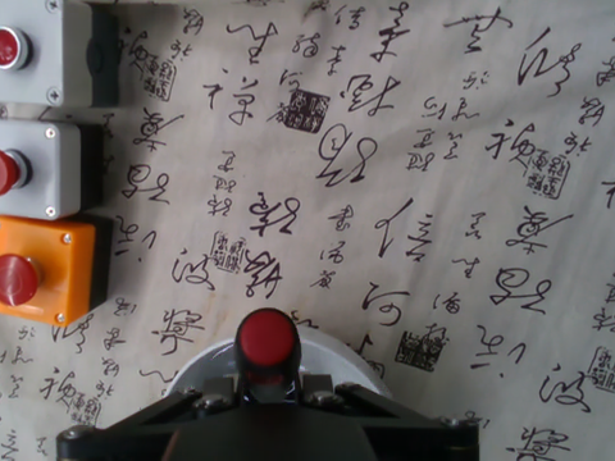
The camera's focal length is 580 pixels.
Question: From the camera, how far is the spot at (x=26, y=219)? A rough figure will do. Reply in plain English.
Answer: In this image, the depth of the spot at (x=26, y=219) is roughly 44 centimetres.

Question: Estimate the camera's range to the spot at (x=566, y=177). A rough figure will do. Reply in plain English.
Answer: The spot at (x=566, y=177) has a depth from the camera of 43 centimetres.

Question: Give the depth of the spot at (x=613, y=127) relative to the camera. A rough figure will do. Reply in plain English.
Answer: Relative to the camera, the spot at (x=613, y=127) sits at a depth of 42 centimetres.

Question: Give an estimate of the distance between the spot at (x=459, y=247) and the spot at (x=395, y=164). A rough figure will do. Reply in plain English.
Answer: The direct distance between the spot at (x=459, y=247) and the spot at (x=395, y=164) works out to 8 centimetres.

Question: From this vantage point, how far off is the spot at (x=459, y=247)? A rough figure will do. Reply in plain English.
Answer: The spot at (x=459, y=247) is at a depth of 45 centimetres.

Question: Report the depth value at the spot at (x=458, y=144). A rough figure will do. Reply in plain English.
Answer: From the lens, the spot at (x=458, y=144) is about 43 centimetres away.

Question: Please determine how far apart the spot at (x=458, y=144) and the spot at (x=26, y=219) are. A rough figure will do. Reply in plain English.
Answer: Straight-line distance, the spot at (x=458, y=144) to the spot at (x=26, y=219): 33 centimetres.

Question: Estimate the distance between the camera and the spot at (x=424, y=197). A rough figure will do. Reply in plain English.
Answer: The spot at (x=424, y=197) sits 45 centimetres from the camera.

